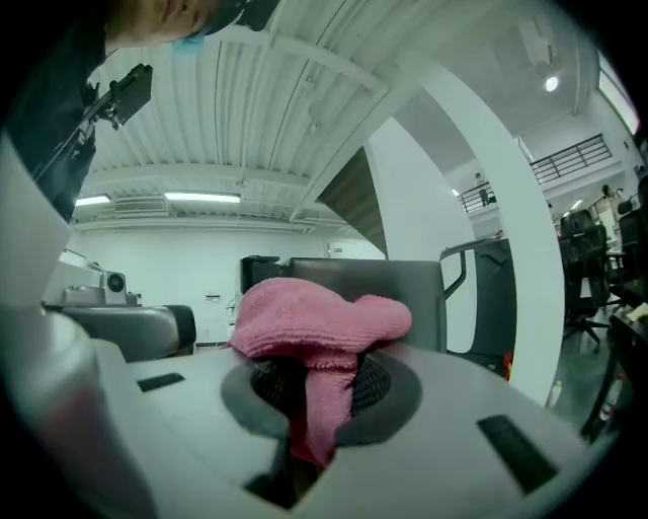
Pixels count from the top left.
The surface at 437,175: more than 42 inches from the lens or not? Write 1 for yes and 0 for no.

1

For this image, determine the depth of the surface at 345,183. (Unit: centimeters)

Maybe 228.8 centimeters.

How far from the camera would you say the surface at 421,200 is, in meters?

The depth is 1.639 meters.

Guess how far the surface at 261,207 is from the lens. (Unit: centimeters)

Maybe 313.2 centimeters.

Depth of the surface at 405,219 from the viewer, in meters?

About 1.349 meters.

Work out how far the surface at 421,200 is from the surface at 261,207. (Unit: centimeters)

That's roughly 297.6 centimeters.

